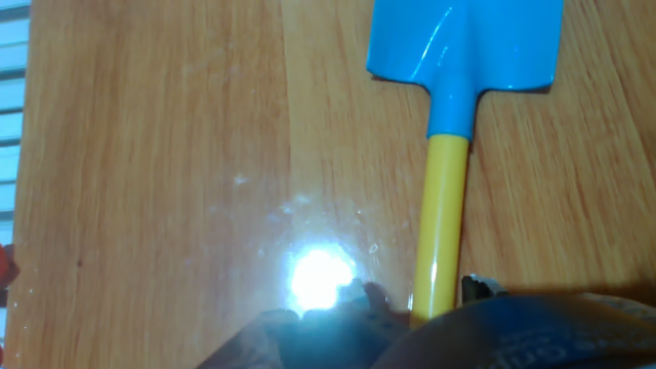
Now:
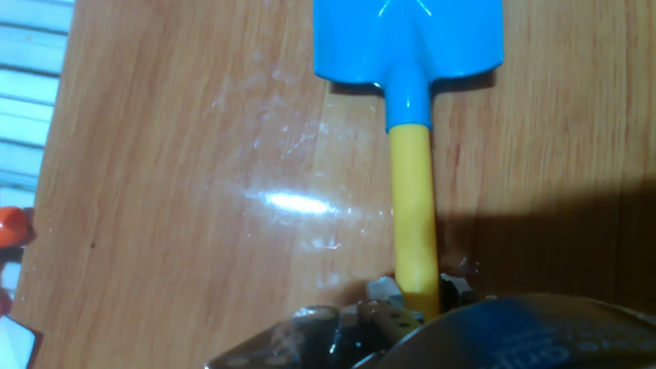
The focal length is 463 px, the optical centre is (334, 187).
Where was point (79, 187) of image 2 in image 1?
[56, 207]
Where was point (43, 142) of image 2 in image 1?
[15, 175]
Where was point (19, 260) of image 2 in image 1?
[5, 304]
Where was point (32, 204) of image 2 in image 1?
[11, 240]
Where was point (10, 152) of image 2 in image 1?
out of view
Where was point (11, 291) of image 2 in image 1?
[1, 339]
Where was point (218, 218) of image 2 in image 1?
[205, 199]
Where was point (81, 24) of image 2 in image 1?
[37, 53]
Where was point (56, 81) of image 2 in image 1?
[21, 112]
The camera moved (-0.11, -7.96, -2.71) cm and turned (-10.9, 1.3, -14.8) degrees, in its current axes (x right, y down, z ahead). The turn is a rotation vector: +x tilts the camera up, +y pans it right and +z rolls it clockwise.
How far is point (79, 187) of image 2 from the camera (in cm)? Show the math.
Same point in image 1: (56, 207)
Lens distortion: small
Corrected for the turn = (56, 207) rotated by (10.9, -1.3, 14.8) degrees = (50, 43)
Shift in y = 43 - 187 = -144 px
Pixels from centre = 43 - 187 = -144 px
Depth = (focal length * move down - pixels from centre * move ahead) / shift = (463 * (-7.96) - (-144) * (-2.71)) / (-144) = (-3685.48 - 390.24) / (-144) = -4075.72 / (-144) = 28.3 cm
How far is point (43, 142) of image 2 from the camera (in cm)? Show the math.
Same point in image 1: (15, 175)
Lens distortion: small
Corrected for the turn = (15, 175) rotated by (10.9, -1.3, 14.8) degrees = (12, -3)
Shift in y = -3 - 142 = -145 px
Pixels from centre = -3 - 187 = -190 px
Depth = (focal length * move down - pixels from centre * move ahead) / shift = (463 * (-7.96) - (-190) * (-2.71)) / (-145) = (-3685.48 - 514.9) / (-145) = -4200.38 / (-145) = 29.0 cm
